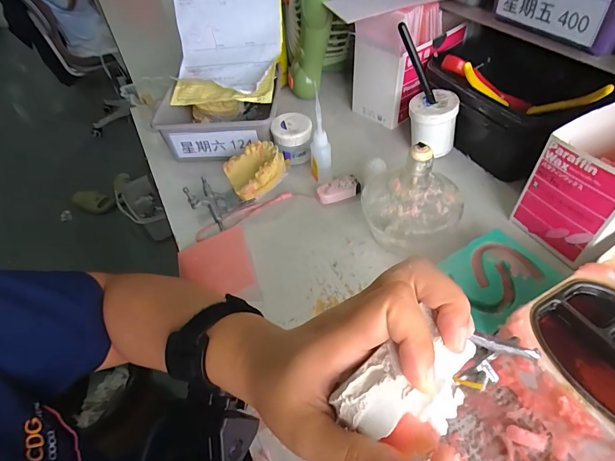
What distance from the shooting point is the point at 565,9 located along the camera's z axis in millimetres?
357

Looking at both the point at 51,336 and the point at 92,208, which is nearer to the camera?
the point at 51,336

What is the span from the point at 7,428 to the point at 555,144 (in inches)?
18.48

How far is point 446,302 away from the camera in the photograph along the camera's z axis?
16.4cm

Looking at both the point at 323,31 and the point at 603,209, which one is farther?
the point at 323,31

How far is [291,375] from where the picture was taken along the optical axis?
17.2cm

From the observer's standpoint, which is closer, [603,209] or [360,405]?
[360,405]

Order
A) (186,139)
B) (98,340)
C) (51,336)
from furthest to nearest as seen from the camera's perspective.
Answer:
1. (186,139)
2. (98,340)
3. (51,336)

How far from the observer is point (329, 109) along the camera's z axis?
572 millimetres

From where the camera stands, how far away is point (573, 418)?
22.3 cm

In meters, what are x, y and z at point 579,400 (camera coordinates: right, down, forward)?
(0.165, 0.104, 0.219)

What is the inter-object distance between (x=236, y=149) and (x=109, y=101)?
1.976 metres

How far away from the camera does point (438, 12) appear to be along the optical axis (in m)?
0.471

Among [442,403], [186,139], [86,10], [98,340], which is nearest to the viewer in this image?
[442,403]

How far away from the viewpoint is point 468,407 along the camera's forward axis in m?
0.267

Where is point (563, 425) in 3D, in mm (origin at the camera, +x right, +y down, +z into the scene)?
(170, 129, 239)

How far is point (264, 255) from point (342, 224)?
0.299 ft

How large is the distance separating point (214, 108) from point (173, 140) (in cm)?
8.6

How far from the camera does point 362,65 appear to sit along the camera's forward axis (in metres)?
0.502

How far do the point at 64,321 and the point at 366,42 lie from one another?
453mm

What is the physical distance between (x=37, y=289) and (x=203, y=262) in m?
0.134

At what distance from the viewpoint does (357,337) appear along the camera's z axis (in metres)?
0.156

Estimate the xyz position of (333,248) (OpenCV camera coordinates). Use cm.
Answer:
(2.7, 1.8, 37.3)
